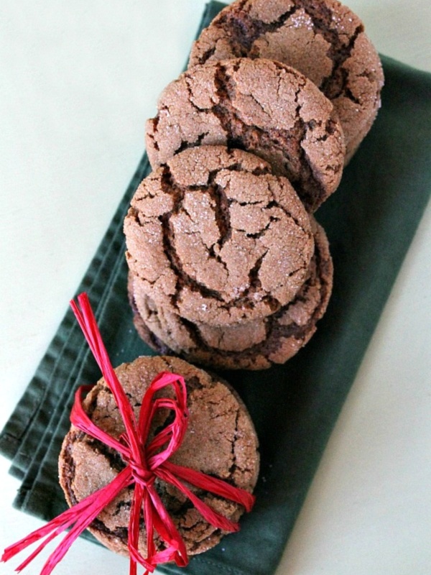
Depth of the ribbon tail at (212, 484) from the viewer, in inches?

13.2 inches or so.

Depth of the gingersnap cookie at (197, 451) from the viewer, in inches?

13.5 inches or so.

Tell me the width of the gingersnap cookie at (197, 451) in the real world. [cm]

That'd be about 8.0 centimetres.

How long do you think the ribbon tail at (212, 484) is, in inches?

I make the ribbon tail at (212, 484) about 1.5 inches.

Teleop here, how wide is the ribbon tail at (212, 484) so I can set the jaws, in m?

About 0.006 metres.

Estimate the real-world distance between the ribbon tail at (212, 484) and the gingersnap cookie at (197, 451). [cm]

They're about 1.5 centimetres apart.

